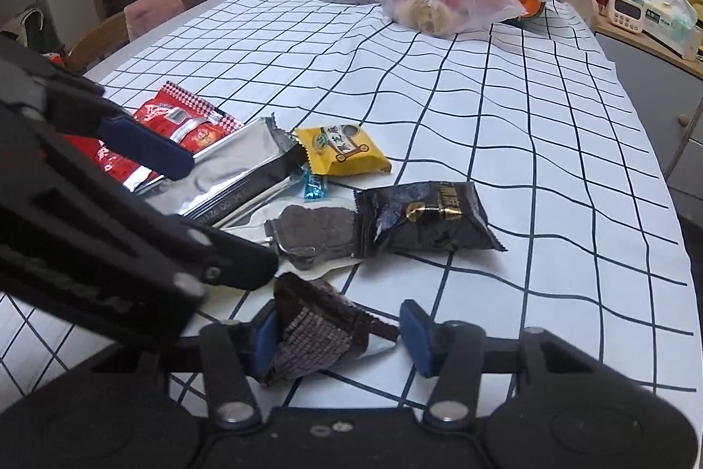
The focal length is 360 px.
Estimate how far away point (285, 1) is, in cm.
57.0
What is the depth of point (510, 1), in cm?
33.9
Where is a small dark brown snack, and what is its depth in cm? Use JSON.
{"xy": [425, 215], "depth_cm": 17.6}
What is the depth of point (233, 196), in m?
0.206
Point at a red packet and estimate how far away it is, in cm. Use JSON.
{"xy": [176, 114], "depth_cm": 23.4}
